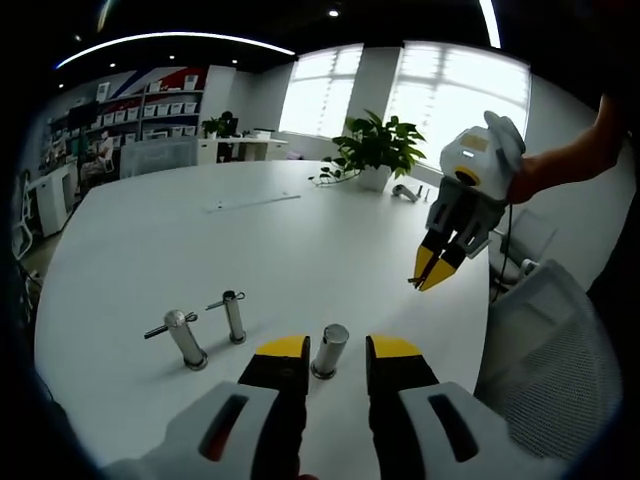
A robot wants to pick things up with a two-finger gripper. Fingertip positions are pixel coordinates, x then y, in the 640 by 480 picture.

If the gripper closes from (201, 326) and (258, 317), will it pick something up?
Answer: No

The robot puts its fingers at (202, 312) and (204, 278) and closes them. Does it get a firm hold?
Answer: No

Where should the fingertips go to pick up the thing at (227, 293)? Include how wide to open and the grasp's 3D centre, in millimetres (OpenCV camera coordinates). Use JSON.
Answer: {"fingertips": [[200, 310], [266, 324]], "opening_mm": 69, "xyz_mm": [-96, 70, 174]}

